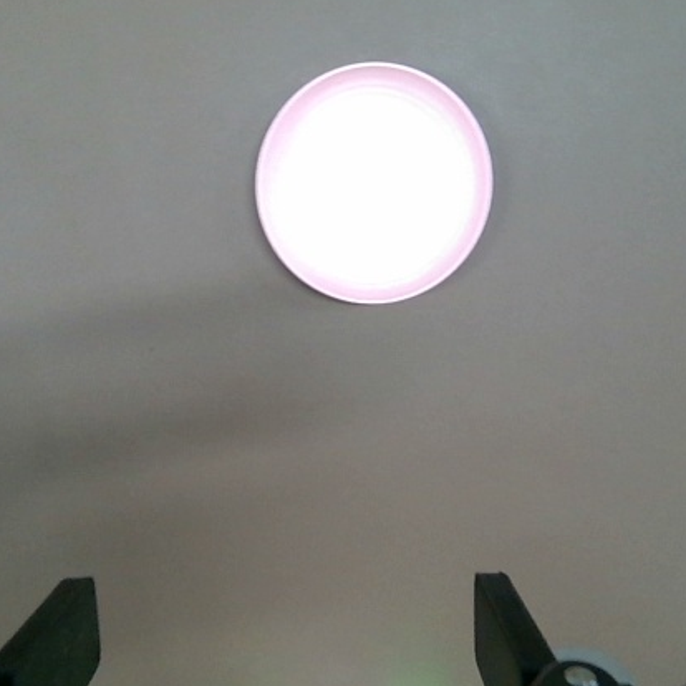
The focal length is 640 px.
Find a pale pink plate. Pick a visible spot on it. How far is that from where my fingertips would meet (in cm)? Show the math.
Where the fingertips would meet: pixel (286, 585), depth ≈ 16.4 cm
Pale pink plate: pixel (375, 181), depth ≈ 55.2 cm
Forward = object depth - fingertip depth = 55.2 - 16.4 = 38.8 cm
Right of the fingertips ≈ 5.1 cm
Down from the fingertips ≈ -20.7 cm
Straight-line distance = √(forward² + right² + down²) = √(38.8² + 5.1² + (-20.7)²) = 44.3 cm
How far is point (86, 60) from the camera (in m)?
0.527
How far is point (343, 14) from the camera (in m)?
0.527
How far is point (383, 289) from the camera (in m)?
0.569
